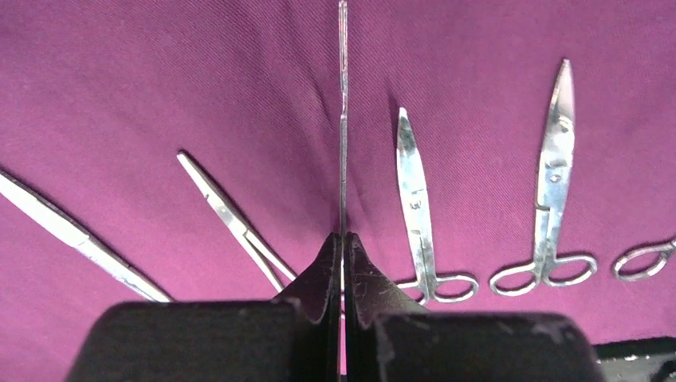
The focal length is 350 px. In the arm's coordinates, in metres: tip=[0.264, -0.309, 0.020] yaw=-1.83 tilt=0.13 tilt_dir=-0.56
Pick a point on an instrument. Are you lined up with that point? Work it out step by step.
Instrument: at (560, 131)
Going straight down, the gripper lands at: (343, 232)
Offset right in the picture ≈ 0.073 m
Offset up in the picture ≈ 0.051 m
Picture right, in the arm's axes = (cos(yaw), sin(yaw)) = (cos(-1.83), sin(-1.83)) = (-0.256, -0.967)
Picture up, in the arm's axes = (-sin(yaw), cos(yaw)) = (0.967, -0.256)
Move = offset right × picture right + offset up × picture up = 0.073 × (-0.256, -0.967) + 0.051 × (0.967, -0.256) = (0.031, -0.084) m
New position = tip + move = (0.264, -0.309) + (0.031, -0.084) = (0.295, -0.393) m
Distance to move = √(0.031² + (-0.084)²) = 0.090 m
Lined up (within 0.02 m)? 0.090 ≥ 0.02, so no
